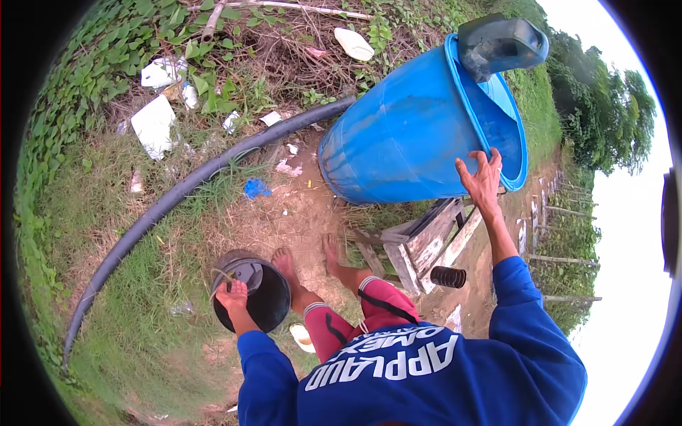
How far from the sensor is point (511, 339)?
0.18 meters

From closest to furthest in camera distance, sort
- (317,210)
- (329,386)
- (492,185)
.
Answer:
(329,386) → (492,185) → (317,210)

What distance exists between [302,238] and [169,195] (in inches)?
28.57

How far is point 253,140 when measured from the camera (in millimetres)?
873

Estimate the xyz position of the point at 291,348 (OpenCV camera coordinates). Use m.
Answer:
(-0.343, 0.798, 1.183)

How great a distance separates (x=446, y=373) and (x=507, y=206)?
171.45 inches

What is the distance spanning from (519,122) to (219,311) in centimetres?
141.9

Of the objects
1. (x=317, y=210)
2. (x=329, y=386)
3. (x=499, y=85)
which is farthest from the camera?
(x=317, y=210)

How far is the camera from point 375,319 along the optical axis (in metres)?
0.60

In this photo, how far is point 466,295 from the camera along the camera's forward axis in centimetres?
269.2

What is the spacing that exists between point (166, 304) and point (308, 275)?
0.79 m

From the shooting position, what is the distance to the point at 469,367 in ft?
0.59

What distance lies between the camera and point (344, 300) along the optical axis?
1.36 metres

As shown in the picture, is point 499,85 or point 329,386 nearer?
point 329,386

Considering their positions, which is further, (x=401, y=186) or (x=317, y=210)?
(x=317, y=210)

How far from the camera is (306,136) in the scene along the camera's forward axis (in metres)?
1.15

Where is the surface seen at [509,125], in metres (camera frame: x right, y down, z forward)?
(0.737, -0.437, 0.698)

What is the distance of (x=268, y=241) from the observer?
108.2 cm

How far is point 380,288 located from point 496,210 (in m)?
0.45

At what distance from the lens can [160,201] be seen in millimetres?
697

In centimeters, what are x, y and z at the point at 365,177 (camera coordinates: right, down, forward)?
(8.2, -19.1, 91.0)

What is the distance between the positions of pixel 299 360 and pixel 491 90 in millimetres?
1765

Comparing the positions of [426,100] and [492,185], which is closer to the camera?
[492,185]
